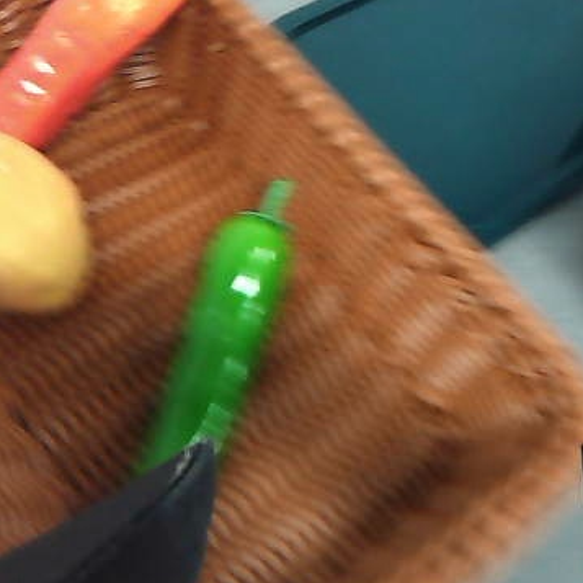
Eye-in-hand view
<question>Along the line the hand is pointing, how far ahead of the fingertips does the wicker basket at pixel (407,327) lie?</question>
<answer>Around 17.1 cm forward.</answer>
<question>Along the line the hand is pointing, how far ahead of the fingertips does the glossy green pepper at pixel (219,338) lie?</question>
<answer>Around 14.7 cm forward.</answer>
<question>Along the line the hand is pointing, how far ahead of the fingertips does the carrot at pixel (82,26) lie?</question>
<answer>Around 22.4 cm forward.</answer>
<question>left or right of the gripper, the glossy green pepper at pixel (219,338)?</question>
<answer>Left for the glossy green pepper at pixel (219,338).</answer>
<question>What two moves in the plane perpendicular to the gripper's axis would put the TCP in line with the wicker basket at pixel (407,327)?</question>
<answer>Shift 0.1 cm right and 3.8 cm down.</answer>
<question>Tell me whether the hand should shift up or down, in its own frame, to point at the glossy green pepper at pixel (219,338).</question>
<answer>The gripper should go down.</answer>
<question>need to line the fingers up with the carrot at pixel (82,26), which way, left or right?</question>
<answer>Left, as far as I can tell.</answer>
